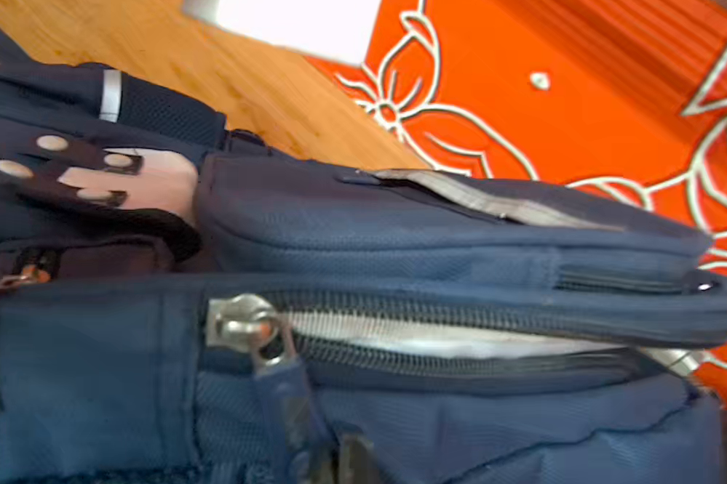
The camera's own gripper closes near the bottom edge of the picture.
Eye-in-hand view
Left or right of the gripper: the silver zip slider at <243, 325>?
A) right
B) left
-> B
how far do I still have to push forward to be even with the silver zip slider at <243, 325>
A) 67 millimetres
B) 15 millimetres
C) 31 millimetres
-> C
